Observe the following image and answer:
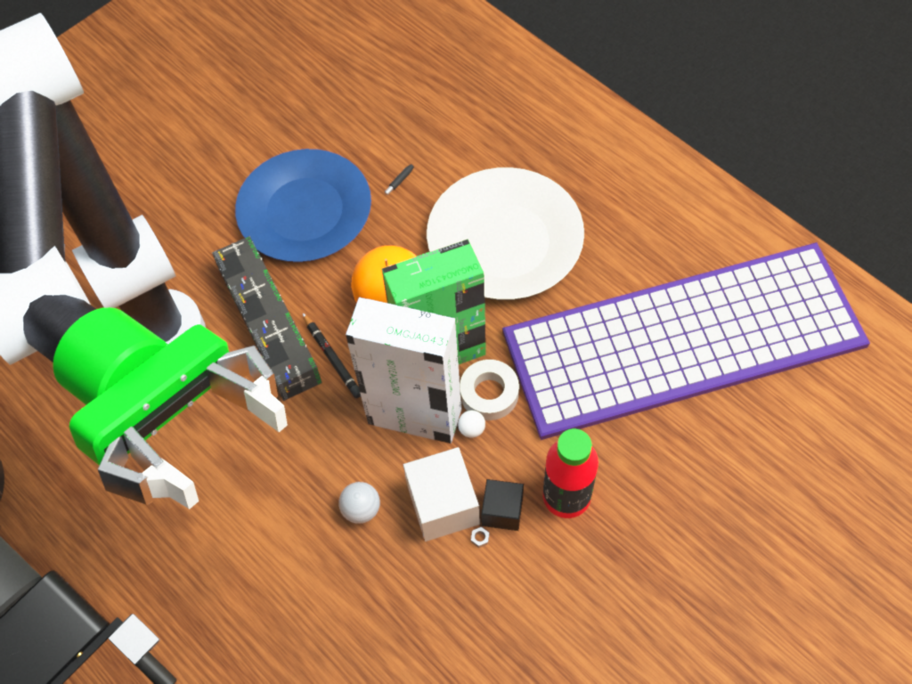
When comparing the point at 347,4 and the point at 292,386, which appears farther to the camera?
the point at 347,4

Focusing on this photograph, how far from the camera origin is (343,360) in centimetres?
119.2

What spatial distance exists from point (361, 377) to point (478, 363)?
0.156 metres

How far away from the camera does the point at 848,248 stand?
6.556 ft

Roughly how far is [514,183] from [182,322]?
1.305ft

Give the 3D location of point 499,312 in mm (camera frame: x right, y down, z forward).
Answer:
(46, -32, 1213)

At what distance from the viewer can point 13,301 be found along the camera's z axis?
0.831 meters

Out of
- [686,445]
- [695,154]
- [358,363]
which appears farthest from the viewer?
[695,154]

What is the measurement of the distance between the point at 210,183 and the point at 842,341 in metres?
0.722

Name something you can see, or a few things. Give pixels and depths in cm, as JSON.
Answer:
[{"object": "box", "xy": [267, 318], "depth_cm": 117.4}]

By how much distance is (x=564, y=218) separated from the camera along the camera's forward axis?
124.9 centimetres

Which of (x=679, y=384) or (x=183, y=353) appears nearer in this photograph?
(x=183, y=353)

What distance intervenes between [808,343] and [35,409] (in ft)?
2.644

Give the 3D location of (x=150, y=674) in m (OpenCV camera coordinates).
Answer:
(-0.218, 0.237, 0.805)

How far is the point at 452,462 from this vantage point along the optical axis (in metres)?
1.074

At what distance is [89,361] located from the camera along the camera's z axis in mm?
789

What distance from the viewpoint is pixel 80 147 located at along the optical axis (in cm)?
92.9

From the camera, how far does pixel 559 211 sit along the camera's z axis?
125.4 cm
